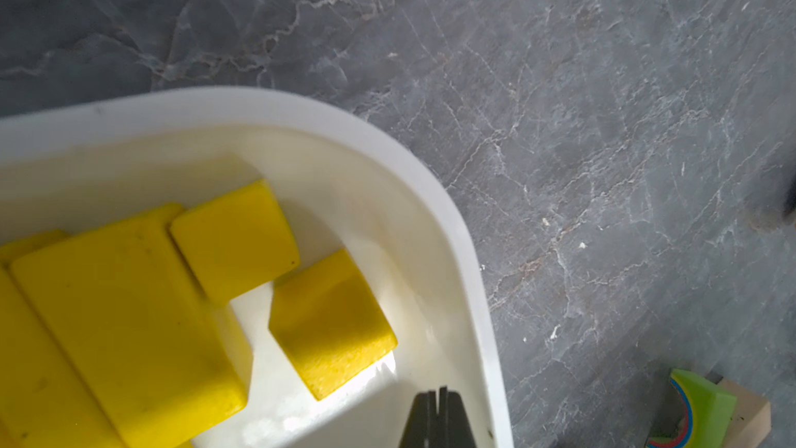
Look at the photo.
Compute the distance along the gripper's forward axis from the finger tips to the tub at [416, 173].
Around 0.7 cm to go.
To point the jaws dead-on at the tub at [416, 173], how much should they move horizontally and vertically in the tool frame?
Move 0.4 cm left and 6.3 cm up.
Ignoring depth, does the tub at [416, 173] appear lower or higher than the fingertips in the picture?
The tub at [416, 173] is higher in the picture.
